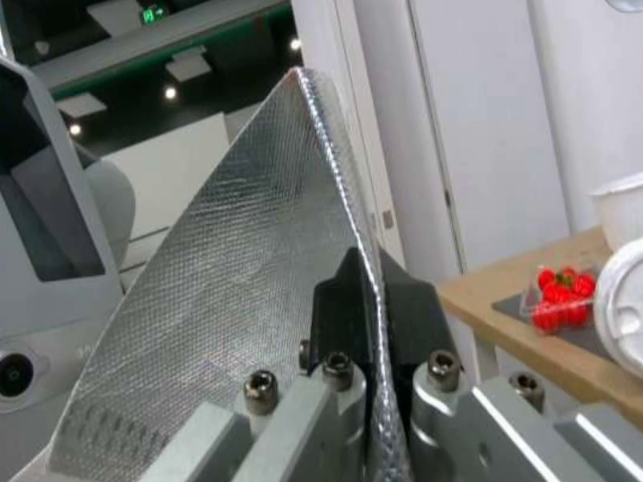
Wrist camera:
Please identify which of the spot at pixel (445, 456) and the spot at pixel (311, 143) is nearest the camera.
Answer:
That's the spot at pixel (445, 456).
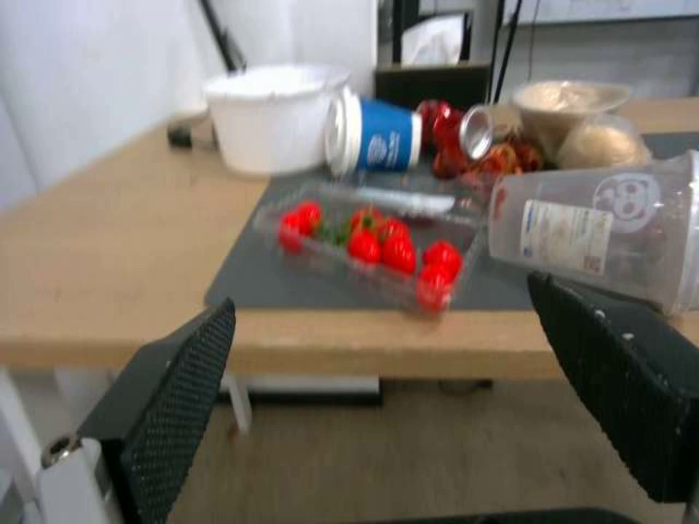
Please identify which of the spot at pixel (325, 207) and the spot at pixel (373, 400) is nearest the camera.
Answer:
That's the spot at pixel (325, 207).
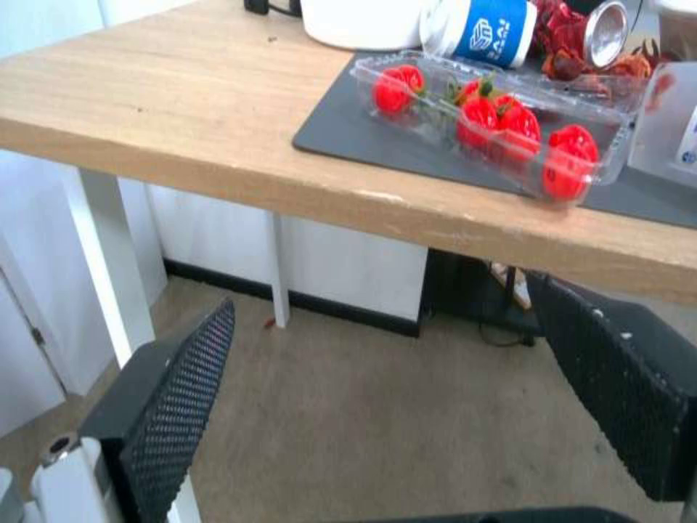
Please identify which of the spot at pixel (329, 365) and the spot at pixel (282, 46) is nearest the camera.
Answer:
That's the spot at pixel (282, 46).
